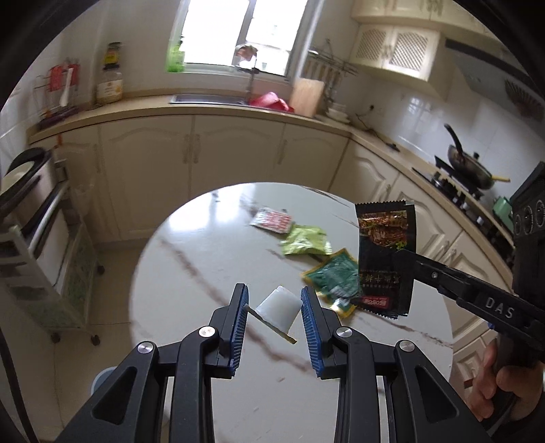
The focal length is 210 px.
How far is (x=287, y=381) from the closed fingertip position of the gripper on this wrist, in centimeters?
14.7

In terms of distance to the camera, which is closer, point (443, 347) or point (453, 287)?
point (453, 287)

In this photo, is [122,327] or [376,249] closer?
[376,249]

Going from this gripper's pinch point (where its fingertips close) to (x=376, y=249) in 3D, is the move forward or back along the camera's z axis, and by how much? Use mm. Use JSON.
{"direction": "forward", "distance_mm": 67}

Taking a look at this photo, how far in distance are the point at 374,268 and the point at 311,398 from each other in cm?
15.8

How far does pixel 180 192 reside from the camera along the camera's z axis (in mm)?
923

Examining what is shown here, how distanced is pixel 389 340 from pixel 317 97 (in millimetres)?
1232

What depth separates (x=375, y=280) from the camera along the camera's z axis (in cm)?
19.8

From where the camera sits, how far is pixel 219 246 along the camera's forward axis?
340mm

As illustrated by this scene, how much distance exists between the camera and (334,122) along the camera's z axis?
1.20m

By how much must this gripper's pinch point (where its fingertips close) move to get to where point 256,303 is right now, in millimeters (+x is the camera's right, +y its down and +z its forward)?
(-24, 51, 148)

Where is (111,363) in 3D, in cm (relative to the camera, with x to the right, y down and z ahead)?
(-70.6, 54.4, 63.2)

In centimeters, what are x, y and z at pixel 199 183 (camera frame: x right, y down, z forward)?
(-34.1, -24.4, 93.4)

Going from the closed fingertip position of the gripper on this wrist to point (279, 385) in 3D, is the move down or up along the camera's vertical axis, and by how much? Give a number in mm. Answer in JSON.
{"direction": "down", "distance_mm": 126}

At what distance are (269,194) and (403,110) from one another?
5.219 feet

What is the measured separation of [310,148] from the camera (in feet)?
3.38

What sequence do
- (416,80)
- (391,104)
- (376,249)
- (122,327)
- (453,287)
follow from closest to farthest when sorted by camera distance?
1. (453,287)
2. (376,249)
3. (122,327)
4. (416,80)
5. (391,104)

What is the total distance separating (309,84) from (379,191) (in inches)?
30.06

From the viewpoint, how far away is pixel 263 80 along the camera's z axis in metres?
1.16

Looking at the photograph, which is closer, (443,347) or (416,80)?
(443,347)

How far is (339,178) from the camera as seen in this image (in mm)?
1241

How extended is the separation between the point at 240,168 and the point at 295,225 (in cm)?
64.2

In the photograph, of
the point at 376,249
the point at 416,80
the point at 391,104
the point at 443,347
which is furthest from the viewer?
the point at 391,104

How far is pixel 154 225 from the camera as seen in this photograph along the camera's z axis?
0.98 meters

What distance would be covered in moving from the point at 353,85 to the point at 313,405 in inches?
77.10

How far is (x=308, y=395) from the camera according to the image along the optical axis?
0.645ft

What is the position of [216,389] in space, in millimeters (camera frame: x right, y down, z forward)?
(-60, 157, 183)
